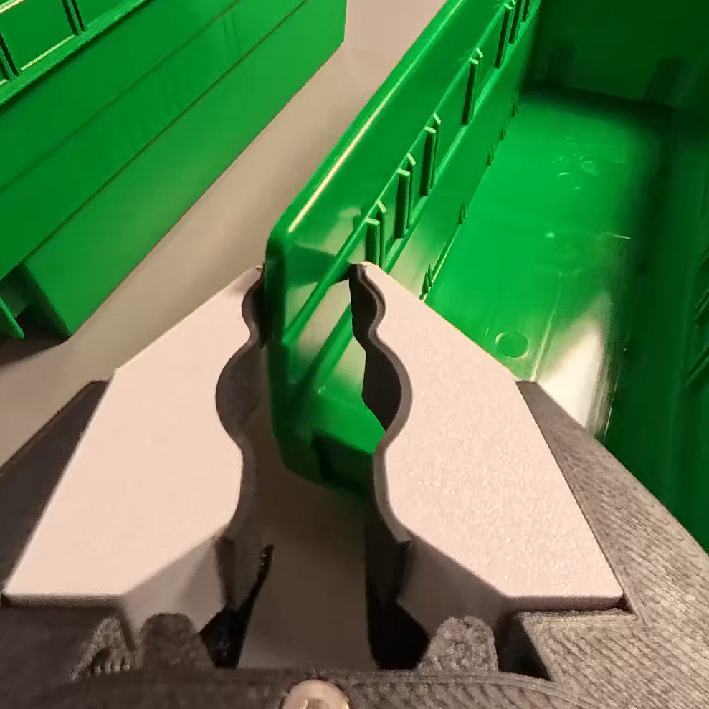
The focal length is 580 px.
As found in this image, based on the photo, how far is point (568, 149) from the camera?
0.292 meters

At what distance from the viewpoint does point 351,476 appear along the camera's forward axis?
0.156 meters

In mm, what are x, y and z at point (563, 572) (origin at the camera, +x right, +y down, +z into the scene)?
(24, 25, 71)

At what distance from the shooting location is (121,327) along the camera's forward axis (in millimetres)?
230

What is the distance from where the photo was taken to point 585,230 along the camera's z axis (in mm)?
260

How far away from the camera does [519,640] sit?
2.57 inches

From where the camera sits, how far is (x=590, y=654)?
0.208ft

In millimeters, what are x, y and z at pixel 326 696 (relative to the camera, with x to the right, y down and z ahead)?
(-3, 31, 55)

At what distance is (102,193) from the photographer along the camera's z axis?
0.669 ft

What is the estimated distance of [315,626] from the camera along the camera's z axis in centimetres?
16.9

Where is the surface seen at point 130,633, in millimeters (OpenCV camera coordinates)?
(-25, 31, 64)

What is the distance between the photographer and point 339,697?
0.178 feet
